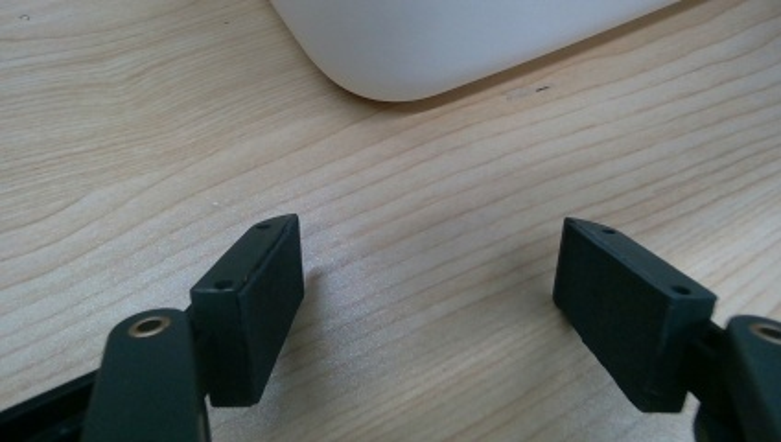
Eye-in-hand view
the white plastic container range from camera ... 4.4 inches.
